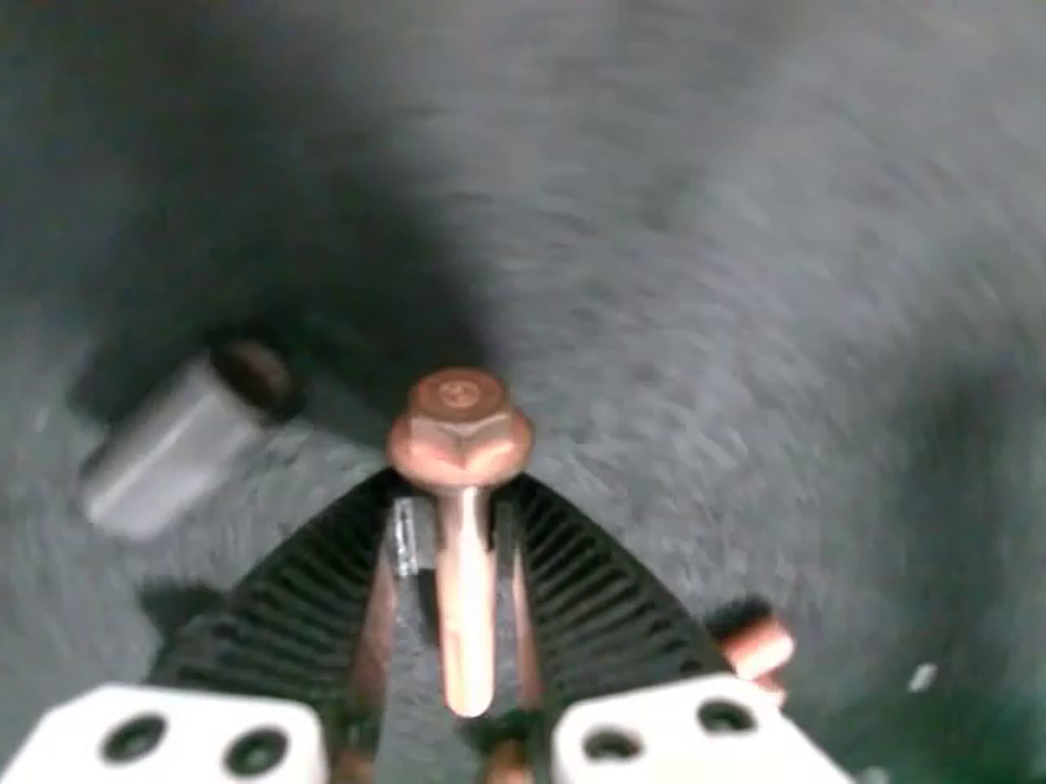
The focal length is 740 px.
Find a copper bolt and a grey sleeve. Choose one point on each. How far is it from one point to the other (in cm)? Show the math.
Copper bolt: pixel (458, 430), depth ≈ 10.6 cm
Grey sleeve: pixel (167, 445), depth ≈ 11.6 cm
Gap across the image ≈ 4.6 cm
Depth gap = 11.6 - 10.6 = 1.0 cm
Distance = √(gap across the image² + depth gap²) = √(4.6² + 1.0²) = 4.7 cm
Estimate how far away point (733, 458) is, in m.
0.120
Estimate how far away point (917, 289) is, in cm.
10.3
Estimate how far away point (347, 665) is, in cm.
8.4
